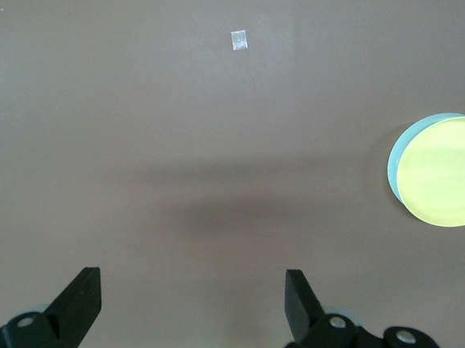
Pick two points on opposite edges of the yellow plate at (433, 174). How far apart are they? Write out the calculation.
Real size ≈ 17.9 cm
Edge pixels: (433, 124), (433, 224)
Apparent size = 224 − 124 = 100 px
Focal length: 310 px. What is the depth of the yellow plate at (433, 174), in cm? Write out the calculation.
Depth = focal length × real size ÷ apparent size = 310 × 17.9 ÷ 100 = 55.5 cm
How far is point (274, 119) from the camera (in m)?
0.54
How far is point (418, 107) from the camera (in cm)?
52.2
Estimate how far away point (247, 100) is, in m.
0.54
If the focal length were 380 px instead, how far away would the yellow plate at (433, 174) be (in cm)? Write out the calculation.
Depth = focal length × real size ÷ apparent size = 380 × 17.9 ÷ 100 = 68.0 cm
